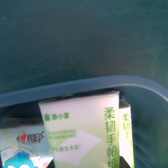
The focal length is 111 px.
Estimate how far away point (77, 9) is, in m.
0.11
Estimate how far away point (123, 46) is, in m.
0.12
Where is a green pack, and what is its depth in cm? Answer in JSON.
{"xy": [79, 124], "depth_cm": 7.3}
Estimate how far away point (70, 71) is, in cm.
11.9
